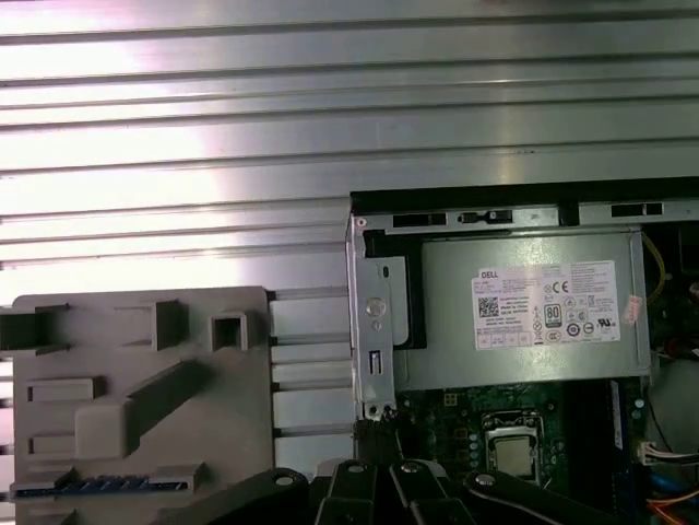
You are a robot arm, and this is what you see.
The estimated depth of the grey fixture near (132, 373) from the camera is 36.7 centimeters.
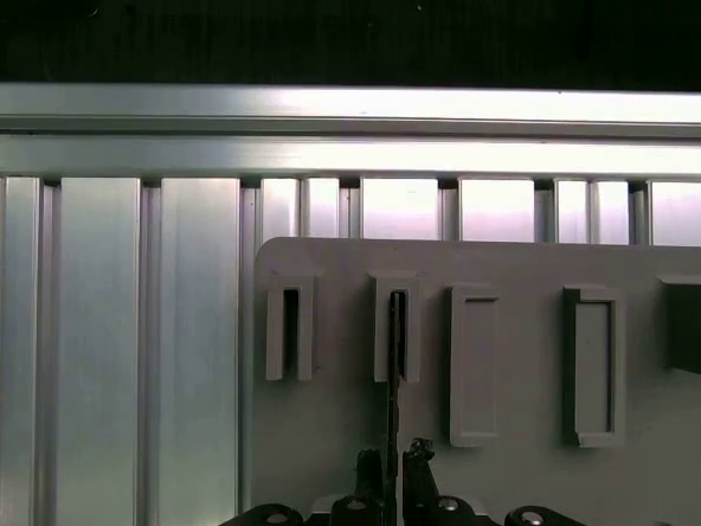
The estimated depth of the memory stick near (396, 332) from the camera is 15.2 centimeters.
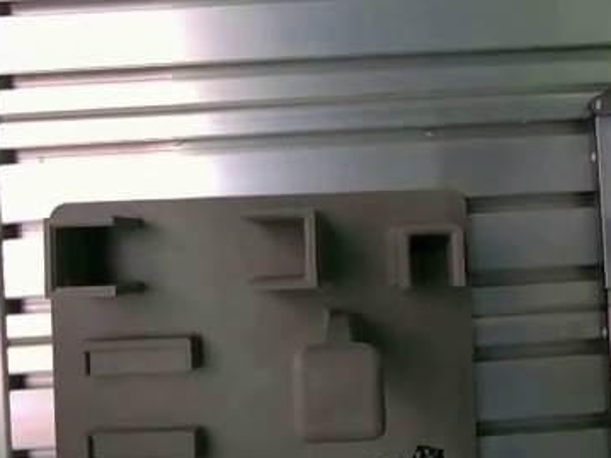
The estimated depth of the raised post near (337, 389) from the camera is 21.3 centimeters.
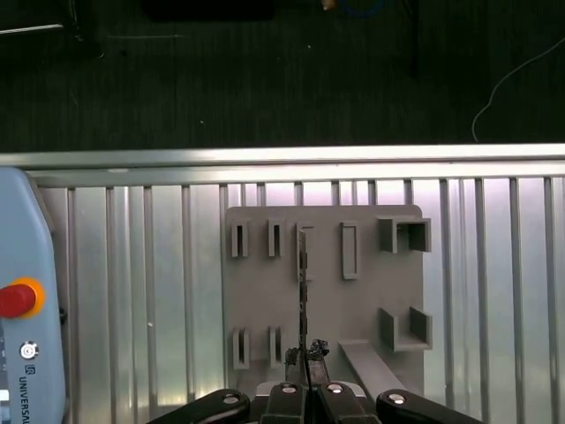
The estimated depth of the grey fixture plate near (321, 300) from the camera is 36.3 centimeters.
